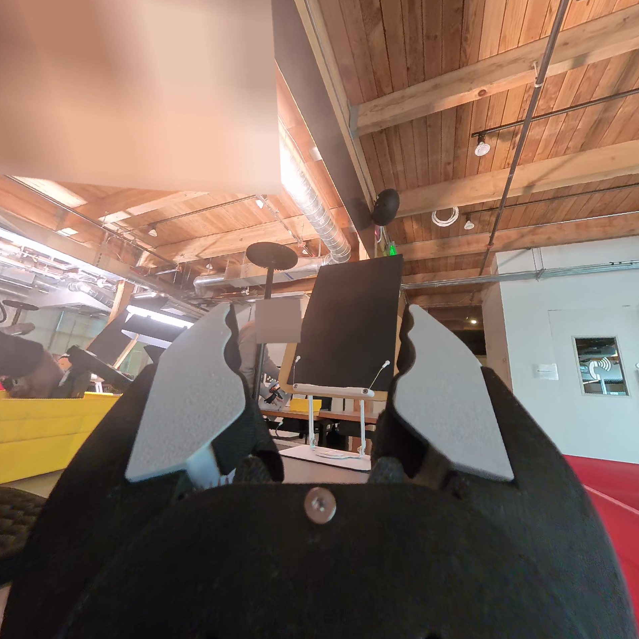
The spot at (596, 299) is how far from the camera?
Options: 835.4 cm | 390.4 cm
390.4 cm
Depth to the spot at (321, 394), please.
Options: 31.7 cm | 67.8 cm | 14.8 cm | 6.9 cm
67.8 cm
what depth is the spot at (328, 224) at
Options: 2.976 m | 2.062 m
2.976 m
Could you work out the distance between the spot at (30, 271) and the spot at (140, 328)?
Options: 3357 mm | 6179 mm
6179 mm
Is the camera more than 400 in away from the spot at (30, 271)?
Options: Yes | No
No
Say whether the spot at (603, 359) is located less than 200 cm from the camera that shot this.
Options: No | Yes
No
